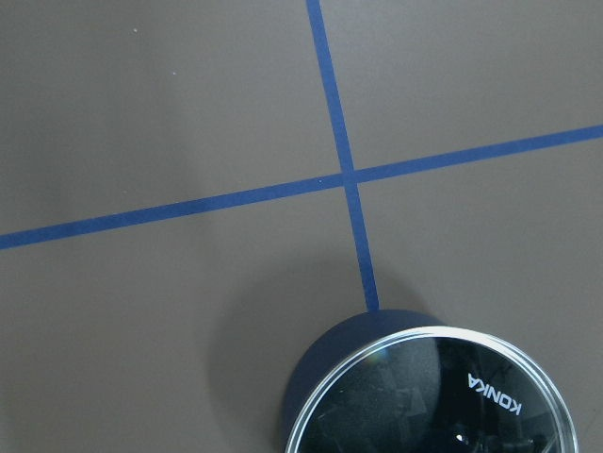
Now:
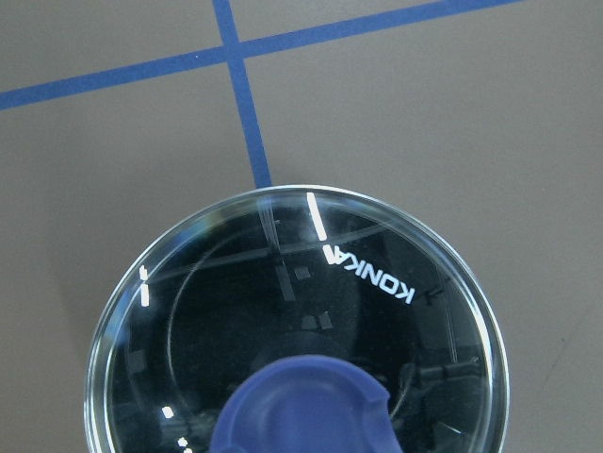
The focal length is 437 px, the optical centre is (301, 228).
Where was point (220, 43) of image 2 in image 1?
[339, 171]
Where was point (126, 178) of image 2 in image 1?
[260, 279]
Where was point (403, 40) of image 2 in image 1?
[483, 171]
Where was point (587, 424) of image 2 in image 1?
out of view
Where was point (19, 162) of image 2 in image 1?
[174, 264]
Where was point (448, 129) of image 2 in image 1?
[515, 244]
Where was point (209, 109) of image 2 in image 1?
[329, 223]
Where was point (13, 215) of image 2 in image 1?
[168, 307]
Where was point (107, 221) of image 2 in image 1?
[244, 313]
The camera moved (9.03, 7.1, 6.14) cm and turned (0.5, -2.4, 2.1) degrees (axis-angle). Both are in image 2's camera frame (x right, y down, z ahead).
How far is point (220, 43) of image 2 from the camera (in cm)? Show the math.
Same point in image 1: (339, 171)
Lens distortion: small
Without the rotation = (339, 171) rotated by (-0.5, 2.4, -2.1) degrees = (355, 173)
Parallax in x = 355 - 220 = 135 px
Pixels from centre = 355 - 301 = 54 px
Depth = (focal length * move right - pixels from centre * move ahead) / parallax = (437 * 9.03 - 54 * 6.14) / 135 = (3946.11 - 331.56) / 135 = 3614.55 / 135 = 26.8 cm
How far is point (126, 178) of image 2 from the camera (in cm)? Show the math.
Same point in image 1: (260, 279)
Lens distortion: small
Without the rotation = (260, 279) rotated by (-0.5, 2.4, -2.1) degrees = (280, 284)
Parallax in x = 280 - 126 = 154 px
Pixels from centre = 280 - 301 = -21 px
Depth = (focal length * move right - pixels from centre * move ahead) / parallax = (437 * 9.03 - (-21) * 6.14) / 154 = (3946.11 - (-128.94)) / 154 = 4075.05 / 154 = 26.5 cm
